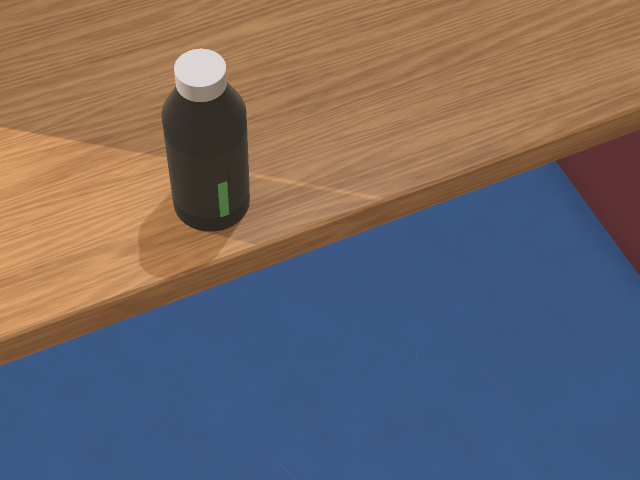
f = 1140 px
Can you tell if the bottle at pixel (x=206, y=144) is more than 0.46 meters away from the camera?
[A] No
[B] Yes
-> B
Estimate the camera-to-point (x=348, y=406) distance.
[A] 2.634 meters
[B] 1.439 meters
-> B
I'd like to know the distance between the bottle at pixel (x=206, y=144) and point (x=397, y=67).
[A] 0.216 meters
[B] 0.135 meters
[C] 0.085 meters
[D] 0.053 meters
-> A
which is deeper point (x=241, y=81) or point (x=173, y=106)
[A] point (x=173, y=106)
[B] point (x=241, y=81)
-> B
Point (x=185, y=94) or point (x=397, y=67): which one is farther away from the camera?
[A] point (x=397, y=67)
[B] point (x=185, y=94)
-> A
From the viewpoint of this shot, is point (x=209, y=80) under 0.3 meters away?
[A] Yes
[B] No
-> B
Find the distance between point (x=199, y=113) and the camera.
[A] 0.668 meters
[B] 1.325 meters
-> A
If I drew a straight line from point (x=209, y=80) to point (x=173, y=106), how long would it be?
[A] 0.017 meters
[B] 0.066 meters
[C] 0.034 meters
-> C
